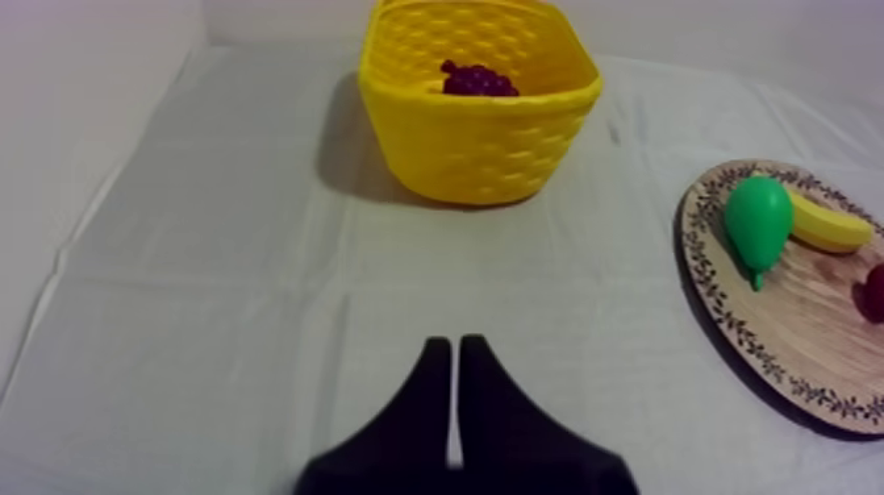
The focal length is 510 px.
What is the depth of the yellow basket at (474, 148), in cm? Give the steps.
Actual span ≈ 16.8 cm
Edges: (366, 102), (592, 102)
Apparent span = 592 − 366 = 226 px
Distance = focal length × actual span ÷ apparent span = 510 × 16.8 ÷ 226 = 37.9 cm
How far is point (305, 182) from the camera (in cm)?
44.5
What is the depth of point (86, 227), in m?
0.402
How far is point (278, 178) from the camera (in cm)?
45.0
